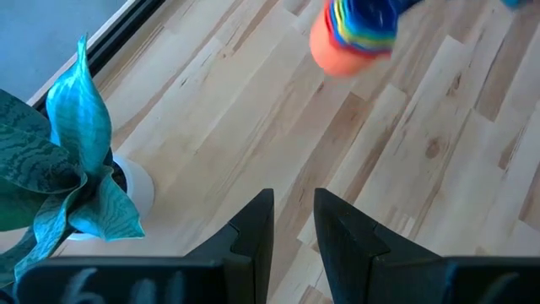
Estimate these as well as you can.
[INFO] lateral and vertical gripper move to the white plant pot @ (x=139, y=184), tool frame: 7 in left, then 3 in down.
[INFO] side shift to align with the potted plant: 7 in left.
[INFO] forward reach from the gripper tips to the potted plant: 3 in.
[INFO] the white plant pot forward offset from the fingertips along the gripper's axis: 7 in.
